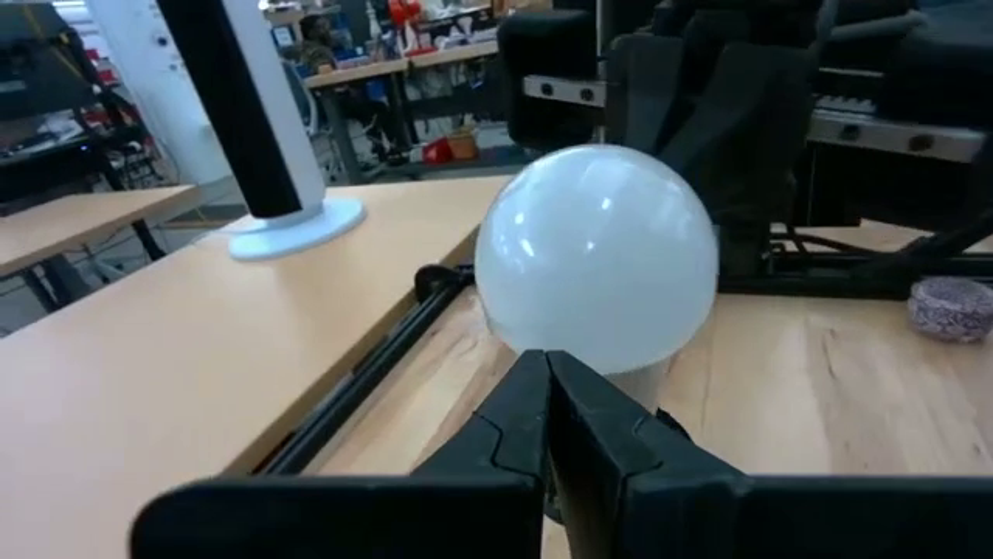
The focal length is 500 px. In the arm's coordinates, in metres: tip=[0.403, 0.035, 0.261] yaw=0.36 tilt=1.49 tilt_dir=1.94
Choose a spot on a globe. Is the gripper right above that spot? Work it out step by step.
Globe: at (598, 255)
Spot straight below the gripper: below the image
Offset right in the image ~ 0.016 m
Offset up in the image ~ 0.019 m
Image right, in the arm's axes = (cos(yaw), sin(yaw)) = (cos(0.36), sin(0.36)) = (0.936, 0.352)
Image up, in the arm's axes = (-sin(yaw), cos(yaw)) = (-0.352, 0.936)
Move = offset right * image right + offset up * image up = 0.016 * (0.936, 0.352) + 0.019 * (-0.352, 0.936) = (0.008, 0.023) m
Goal = tip + move = (0.403, 0.035) + (0.008, 0.023) = (0.411, 0.058) m
Distance to move = sqrt(0.008**2 + 0.023**2) = 0.024 m
Lined up (within 0.02 m)? 0.024 >= 0.02, so no
